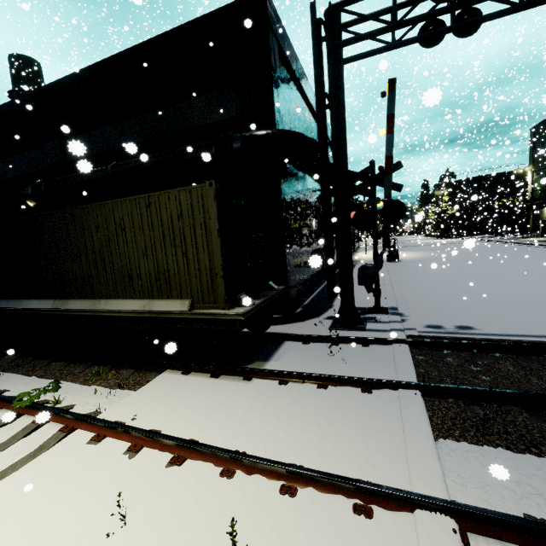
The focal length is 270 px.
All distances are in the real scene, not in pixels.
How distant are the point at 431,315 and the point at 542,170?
138ft

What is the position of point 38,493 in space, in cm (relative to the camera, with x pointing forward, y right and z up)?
(335, -287, -271)

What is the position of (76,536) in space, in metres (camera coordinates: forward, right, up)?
(2.80, -2.02, -2.70)

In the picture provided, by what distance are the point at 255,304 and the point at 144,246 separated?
9.57 feet

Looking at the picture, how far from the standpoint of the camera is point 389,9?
23.9 feet

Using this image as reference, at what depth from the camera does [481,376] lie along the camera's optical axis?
525cm

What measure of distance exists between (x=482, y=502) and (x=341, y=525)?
1.51 meters

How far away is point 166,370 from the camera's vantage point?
643 cm

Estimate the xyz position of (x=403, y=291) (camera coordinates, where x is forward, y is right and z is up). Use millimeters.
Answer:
(13695, 6569, -920)

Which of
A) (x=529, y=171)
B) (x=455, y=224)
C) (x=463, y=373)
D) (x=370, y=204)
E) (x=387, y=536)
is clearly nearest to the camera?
(x=387, y=536)

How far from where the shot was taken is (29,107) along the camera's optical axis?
980 cm

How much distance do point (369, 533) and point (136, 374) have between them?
571cm

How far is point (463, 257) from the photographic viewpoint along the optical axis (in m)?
25.4

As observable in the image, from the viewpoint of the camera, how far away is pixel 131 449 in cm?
393

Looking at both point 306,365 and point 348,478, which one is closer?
point 348,478

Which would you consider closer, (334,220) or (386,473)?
(386,473)

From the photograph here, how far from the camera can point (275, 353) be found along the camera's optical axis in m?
6.88

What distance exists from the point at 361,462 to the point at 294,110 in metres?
13.5

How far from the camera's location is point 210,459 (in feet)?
11.9

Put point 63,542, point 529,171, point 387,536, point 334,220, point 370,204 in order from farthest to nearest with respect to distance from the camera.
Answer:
point 529,171 > point 370,204 > point 334,220 > point 63,542 > point 387,536

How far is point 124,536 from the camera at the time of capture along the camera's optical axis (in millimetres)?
2760

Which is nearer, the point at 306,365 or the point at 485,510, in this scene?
the point at 485,510

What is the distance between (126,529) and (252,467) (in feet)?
4.59
